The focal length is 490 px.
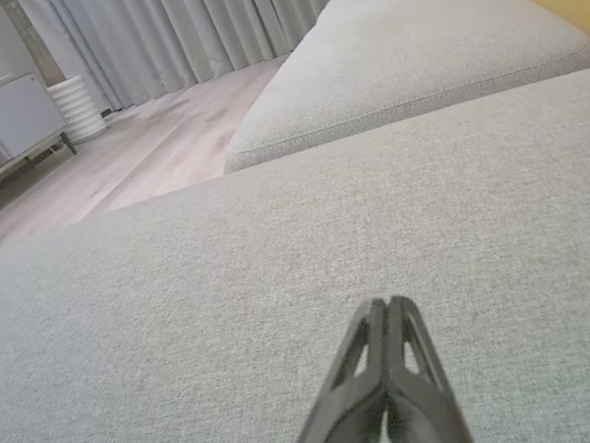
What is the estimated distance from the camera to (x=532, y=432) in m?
0.141

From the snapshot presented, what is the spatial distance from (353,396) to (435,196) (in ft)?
0.707

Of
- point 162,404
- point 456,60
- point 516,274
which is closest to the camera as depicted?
point 516,274

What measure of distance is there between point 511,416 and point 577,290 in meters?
0.062

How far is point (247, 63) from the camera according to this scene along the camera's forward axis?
380.0cm

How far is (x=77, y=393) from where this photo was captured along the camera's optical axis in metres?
0.257

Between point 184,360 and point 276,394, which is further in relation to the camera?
point 184,360

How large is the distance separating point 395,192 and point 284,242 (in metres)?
0.074

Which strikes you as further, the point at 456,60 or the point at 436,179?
the point at 456,60

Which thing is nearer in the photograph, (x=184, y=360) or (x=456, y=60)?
(x=184, y=360)

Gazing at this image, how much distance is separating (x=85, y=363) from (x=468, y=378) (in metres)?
0.207

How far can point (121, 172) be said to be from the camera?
234.6 centimetres

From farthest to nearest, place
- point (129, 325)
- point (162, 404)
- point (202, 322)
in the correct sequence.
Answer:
1. point (129, 325)
2. point (202, 322)
3. point (162, 404)

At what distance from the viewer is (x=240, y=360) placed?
224 mm

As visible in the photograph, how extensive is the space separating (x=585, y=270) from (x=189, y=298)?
8.20 inches

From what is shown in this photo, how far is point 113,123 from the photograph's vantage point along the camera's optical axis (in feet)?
11.805

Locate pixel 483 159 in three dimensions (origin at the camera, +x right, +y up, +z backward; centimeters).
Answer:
(11.6, 3.9, -29.1)

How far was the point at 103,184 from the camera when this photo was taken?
2.269 m

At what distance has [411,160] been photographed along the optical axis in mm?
327

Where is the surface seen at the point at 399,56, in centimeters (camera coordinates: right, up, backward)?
(15.2, 23.7, -71.0)

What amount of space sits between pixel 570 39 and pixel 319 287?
559 mm

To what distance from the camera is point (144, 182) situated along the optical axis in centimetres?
207.3

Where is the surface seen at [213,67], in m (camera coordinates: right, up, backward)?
(-0.576, 1.125, -3.867)
